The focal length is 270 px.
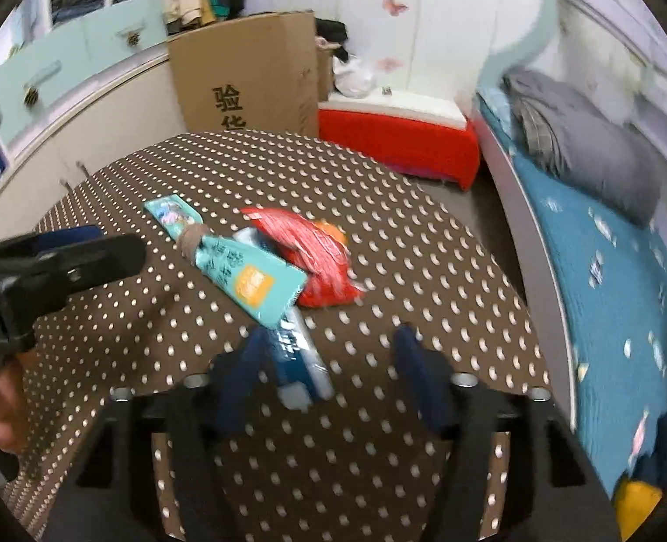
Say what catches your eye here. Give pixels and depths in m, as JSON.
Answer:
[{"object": "red wrapper", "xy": [312, 253], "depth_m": 0.129}]

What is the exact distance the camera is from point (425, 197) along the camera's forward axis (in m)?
0.183

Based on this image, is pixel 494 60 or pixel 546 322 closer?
pixel 546 322

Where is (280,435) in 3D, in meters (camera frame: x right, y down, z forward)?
(-0.023, 0.071, 0.099)

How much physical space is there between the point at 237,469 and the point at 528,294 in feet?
2.609

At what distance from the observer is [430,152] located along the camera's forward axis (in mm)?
1107

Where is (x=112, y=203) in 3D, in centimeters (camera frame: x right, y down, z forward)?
(-21.3, -6.2, 18.8)

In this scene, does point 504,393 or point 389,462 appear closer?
point 504,393

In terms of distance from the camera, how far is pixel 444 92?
112.7cm

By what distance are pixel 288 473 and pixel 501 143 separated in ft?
3.963

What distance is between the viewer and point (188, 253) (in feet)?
0.477

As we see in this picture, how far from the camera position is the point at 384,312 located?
5.24 inches

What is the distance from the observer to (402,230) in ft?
0.540

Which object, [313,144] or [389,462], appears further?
[313,144]

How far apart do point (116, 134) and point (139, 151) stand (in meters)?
0.564

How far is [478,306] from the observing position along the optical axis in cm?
13.3

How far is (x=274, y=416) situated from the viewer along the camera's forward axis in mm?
104

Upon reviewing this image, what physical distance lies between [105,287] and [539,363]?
0.899 ft
